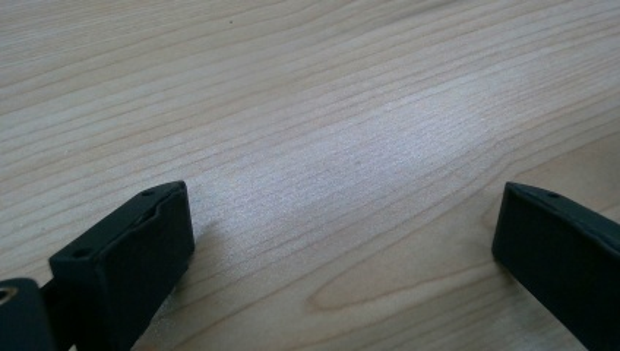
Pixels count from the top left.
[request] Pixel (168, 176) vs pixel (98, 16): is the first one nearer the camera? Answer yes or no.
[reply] yes
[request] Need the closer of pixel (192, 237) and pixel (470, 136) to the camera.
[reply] Measured from the camera, the closer of pixel (192, 237) and pixel (470, 136) is pixel (192, 237).
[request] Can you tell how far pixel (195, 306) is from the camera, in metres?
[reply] The distance between the lens and pixel (195, 306) is 0.09 m.
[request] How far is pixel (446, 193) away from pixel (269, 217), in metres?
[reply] The distance separating pixel (446, 193) and pixel (269, 217) is roughly 0.06 m.
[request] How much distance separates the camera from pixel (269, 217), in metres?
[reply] Pixel (269, 217) sits 0.10 m from the camera.
